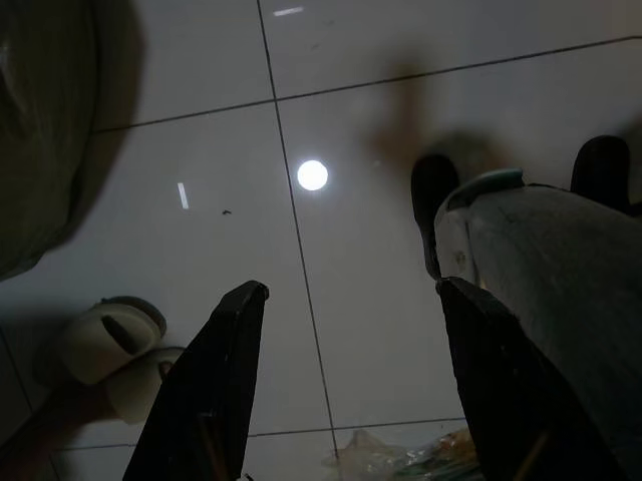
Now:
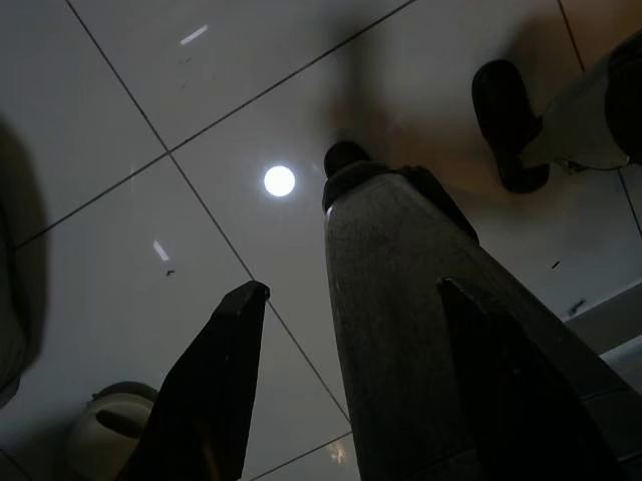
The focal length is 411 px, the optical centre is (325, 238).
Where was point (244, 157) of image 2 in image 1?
[342, 133]
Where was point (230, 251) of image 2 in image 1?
[291, 214]
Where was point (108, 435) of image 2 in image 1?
[104, 341]
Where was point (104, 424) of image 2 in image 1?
[107, 329]
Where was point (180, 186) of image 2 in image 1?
[271, 136]
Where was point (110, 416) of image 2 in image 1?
[114, 325]
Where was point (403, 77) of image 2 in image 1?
[519, 118]
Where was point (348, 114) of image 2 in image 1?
[454, 132]
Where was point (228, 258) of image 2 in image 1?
[286, 220]
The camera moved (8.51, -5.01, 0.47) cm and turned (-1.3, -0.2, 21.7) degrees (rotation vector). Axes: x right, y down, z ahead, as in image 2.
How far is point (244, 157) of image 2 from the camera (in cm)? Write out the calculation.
In image 1: (342, 133)
Lens distortion: small
Without the rotation = (342, 133) rotated by (1.3, 0.2, -21.7) degrees = (301, 124)
Shift in x = 301 - 244 = 57 px
Pixels from centre = 301 - 325 = -24 px
Depth = (focal length * move right - pixels from centre * move ahead) / shift = (411 * 8.51 - (-24) * 0.47) / 57 = (3497.61 - (-11.28)) / 57 = 3508.89 / 57 = 61.6 cm
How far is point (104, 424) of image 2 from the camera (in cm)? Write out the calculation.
In image 1: (107, 329)
Lens distortion: small
Without the rotation = (107, 329) rotated by (1.3, 0.2, -21.7) degrees = (157, 392)
Shift in x = 157 - 104 = 53 px
Pixels from centre = 157 - 325 = -168 px
Depth = (focal length * move right - pixels from centre * move ahead) / shift = (411 * 8.51 - (-168) * 0.47) / 53 = (3497.61 - (-78.96)) / 53 = 3576.57 / 53 = 67.5 cm
